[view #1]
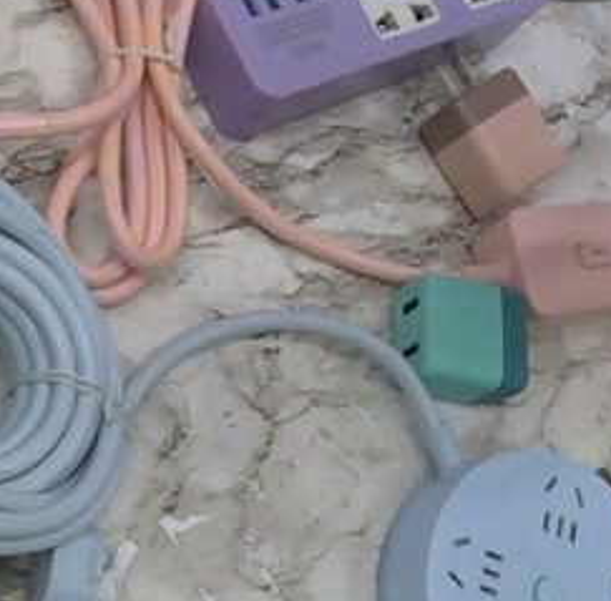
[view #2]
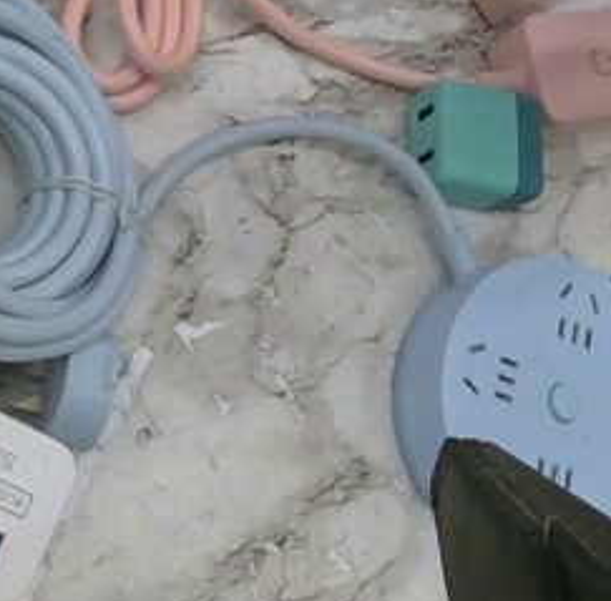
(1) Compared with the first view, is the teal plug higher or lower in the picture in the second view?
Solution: higher
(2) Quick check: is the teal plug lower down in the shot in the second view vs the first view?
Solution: no
